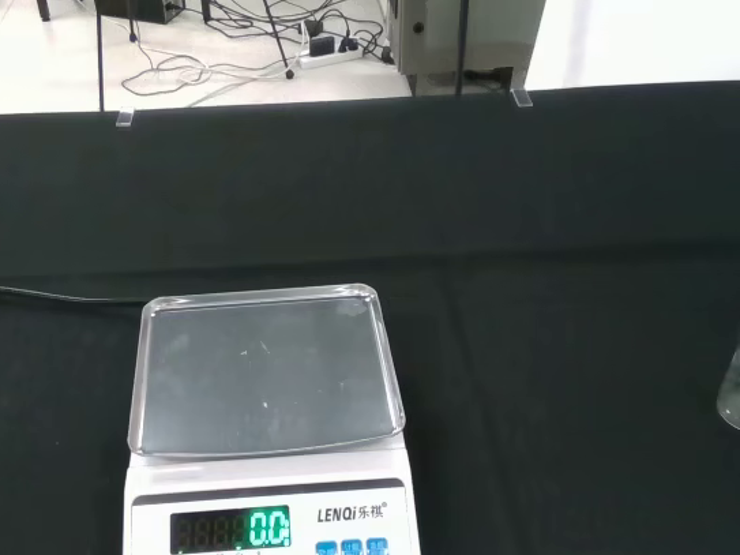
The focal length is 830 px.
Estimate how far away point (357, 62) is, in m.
2.88
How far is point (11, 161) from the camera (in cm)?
95.8
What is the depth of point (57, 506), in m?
0.60
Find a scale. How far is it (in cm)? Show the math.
Location: (269, 484)
Opposite edges: (131, 459), (403, 439)
Apparent span = √((403 - 131)² + (459 - 439)²) = 273 px
Real span ≈ 18.2 cm
Depth = focal length · real span / apparent span = 830 · 18.2 / 273 = 55.3 cm
